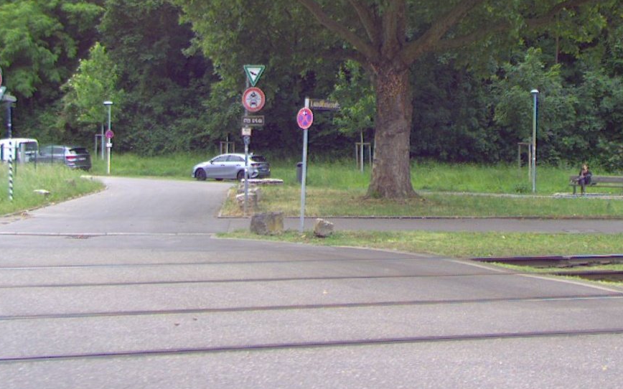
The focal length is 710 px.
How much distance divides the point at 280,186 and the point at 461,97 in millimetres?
20365

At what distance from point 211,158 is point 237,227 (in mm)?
22012

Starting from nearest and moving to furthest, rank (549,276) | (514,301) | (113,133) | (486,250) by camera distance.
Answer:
(514,301) → (549,276) → (486,250) → (113,133)

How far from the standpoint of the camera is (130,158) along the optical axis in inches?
1654

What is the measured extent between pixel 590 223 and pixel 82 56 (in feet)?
114

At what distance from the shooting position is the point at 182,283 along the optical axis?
806 cm

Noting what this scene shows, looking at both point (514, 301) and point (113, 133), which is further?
point (113, 133)

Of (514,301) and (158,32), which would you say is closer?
(514,301)

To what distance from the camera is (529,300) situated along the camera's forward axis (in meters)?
7.50

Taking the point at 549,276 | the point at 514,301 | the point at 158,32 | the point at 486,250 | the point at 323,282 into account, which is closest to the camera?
the point at 514,301

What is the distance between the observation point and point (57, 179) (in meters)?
23.6

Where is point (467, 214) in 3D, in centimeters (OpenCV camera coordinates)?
(391, 48, 1785)

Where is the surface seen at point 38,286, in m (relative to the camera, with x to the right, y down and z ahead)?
(-2.99, 0.96, 7.70)

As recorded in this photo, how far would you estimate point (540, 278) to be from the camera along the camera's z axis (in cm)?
895

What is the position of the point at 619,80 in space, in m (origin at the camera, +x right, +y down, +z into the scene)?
(16.96, -6.04, 39.19)

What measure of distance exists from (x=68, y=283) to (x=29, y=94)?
156 feet

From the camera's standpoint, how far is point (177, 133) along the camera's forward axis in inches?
1807

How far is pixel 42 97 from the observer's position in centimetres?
5057

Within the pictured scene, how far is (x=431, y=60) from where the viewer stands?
40.9 meters

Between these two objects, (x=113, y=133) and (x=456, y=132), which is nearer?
(x=456, y=132)

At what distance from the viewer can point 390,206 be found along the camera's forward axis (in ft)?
61.7

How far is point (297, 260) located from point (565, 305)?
3.90 m

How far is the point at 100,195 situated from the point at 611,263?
50.9 ft
